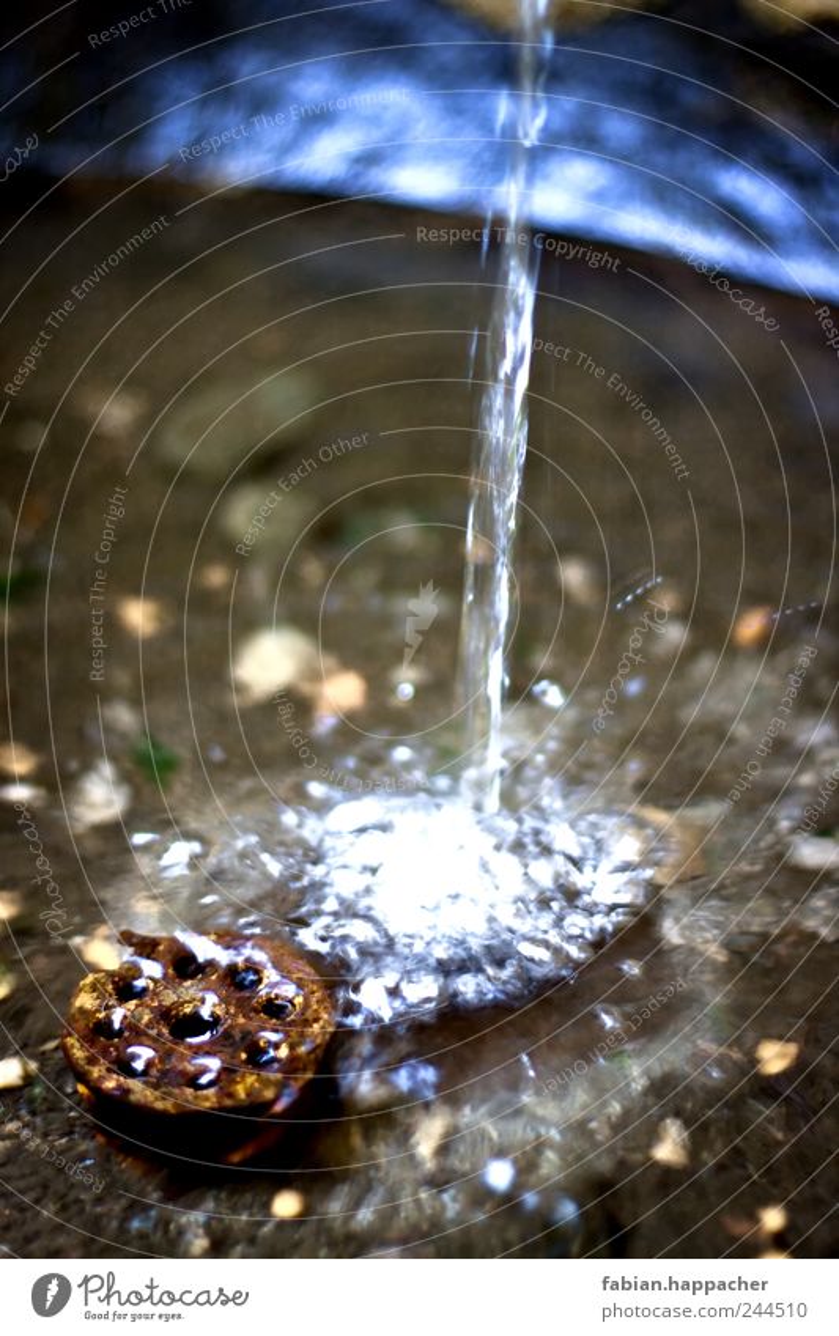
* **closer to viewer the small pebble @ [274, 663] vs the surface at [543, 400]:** the small pebble @ [274, 663]
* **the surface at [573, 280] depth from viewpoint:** 67.8 centimetres
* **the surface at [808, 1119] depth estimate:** 42.2 centimetres
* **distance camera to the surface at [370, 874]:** 46.9 centimetres
